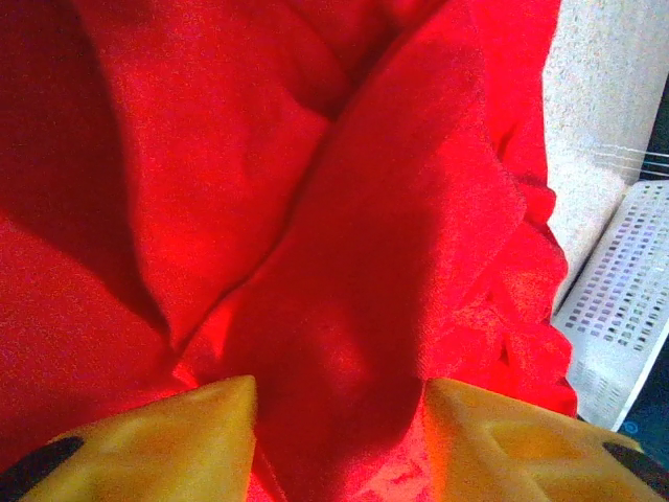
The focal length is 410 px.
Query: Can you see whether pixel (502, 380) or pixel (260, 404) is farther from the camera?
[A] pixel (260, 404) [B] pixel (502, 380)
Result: [B]
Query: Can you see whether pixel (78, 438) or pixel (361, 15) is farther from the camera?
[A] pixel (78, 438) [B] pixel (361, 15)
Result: [B]
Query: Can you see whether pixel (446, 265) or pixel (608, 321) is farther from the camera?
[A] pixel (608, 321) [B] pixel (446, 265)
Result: [A]
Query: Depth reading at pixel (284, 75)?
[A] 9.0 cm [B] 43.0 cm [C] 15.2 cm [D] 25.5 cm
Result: [A]
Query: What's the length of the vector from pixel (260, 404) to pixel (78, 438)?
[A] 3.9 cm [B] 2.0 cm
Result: [A]
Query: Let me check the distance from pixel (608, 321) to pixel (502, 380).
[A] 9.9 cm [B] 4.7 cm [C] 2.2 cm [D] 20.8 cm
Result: [D]
